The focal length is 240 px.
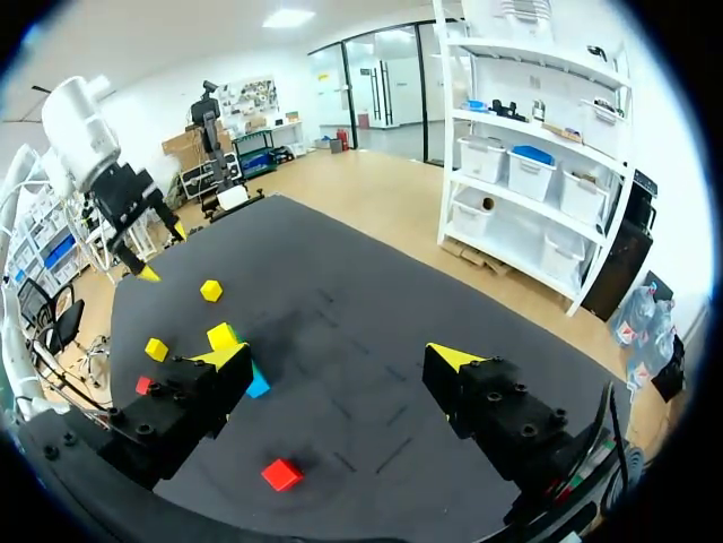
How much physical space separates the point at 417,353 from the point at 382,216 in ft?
6.10

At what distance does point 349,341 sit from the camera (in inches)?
13.46

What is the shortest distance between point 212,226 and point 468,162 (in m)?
1.34

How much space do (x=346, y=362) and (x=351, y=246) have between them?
276mm

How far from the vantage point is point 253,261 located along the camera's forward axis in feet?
1.70

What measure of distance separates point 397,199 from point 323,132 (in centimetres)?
290.6

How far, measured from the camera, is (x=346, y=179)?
2.86 metres

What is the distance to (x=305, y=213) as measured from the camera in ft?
2.20

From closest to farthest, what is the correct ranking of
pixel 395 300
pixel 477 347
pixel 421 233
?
pixel 477 347, pixel 395 300, pixel 421 233

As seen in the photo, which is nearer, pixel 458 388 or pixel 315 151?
pixel 458 388

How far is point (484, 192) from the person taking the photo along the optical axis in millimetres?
1340

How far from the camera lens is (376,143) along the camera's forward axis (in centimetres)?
360.9

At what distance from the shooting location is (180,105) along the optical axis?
2.34 m

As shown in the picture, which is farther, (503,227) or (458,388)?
(503,227)

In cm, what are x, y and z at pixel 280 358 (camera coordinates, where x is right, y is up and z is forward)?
(-9.8, -14.0, 32.8)

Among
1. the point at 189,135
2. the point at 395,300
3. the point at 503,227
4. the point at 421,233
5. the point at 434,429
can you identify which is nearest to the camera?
the point at 434,429

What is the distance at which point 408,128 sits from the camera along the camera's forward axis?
303.5cm

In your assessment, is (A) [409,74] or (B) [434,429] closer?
(B) [434,429]

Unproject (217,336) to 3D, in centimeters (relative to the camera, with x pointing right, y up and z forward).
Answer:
(-16.1, -9.1, 25.8)

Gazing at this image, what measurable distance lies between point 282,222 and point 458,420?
64.5 centimetres

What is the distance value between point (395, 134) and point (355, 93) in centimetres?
104.7

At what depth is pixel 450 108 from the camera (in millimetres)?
1066

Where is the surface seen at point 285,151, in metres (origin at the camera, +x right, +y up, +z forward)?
(-1.072, 1.974, 3.771)
